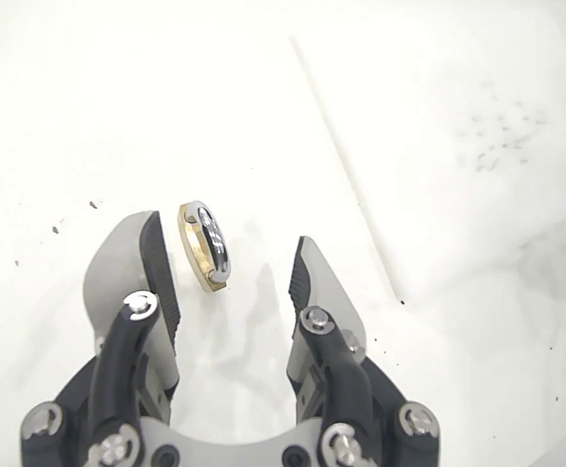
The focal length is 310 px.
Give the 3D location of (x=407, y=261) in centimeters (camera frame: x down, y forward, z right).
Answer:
(1.9, 22.2, 8.3)

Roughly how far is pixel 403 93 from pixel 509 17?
0.17 meters

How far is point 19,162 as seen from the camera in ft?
0.49

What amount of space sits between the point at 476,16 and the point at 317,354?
34.4cm

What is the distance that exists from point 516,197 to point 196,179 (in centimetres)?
24.9

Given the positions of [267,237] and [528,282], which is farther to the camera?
[528,282]

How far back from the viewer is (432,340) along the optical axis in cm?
22.1

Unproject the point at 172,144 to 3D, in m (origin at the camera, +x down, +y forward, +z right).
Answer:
(-0.053, 0.180, -0.065)

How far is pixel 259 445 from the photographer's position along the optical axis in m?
0.06

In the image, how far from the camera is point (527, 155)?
0.914ft

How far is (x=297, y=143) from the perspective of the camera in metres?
0.21

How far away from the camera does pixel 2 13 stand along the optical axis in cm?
15.7

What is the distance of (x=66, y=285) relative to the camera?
5.83 inches

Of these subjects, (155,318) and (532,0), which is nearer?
(155,318)

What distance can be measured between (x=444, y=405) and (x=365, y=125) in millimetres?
199

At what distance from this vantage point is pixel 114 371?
66 millimetres
